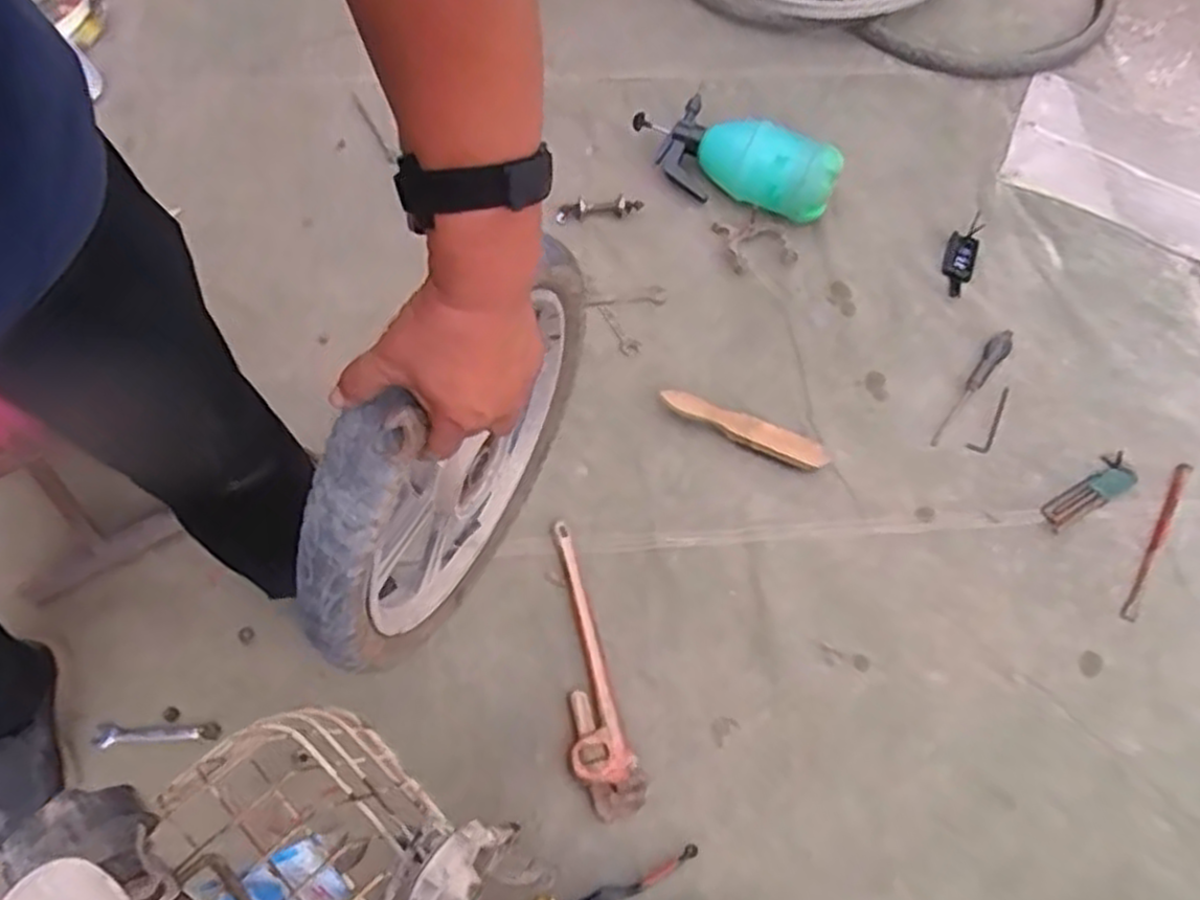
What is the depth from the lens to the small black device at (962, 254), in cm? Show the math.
Edges: (977, 211), (954, 298)
Physical size parallel to the image plane ≈ 15.1 cm
Size in the image = √((977 - 954)² + (298 - 211)²) = 90 px
Focal length ≈ 800 px
Distance = focal length · physical size / size in the image = 800 · 15.1 / 90 = 134.2 cm
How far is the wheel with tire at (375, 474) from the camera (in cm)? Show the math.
Edges: (563, 245), (317, 648)
Physical size parallel to the image plane ≈ 38.9 cm
Size in the image = √((563 - 317)² + (648 - 245)²) = 472 px
Distance = focal length · physical size / size in the image = 800 · 38.9 / 472 = 65.9 cm
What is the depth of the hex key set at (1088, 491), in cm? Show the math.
Edges: (1044, 520), (1129, 465)
Physical size parallel to the image plane ≈ 15.0 cm
Size in the image = √((1129 - 1044)² + (520 - 465)²) = 101 px
Distance = focal length · physical size / size in the image = 800 · 15.0 / 101 = 118.8 cm
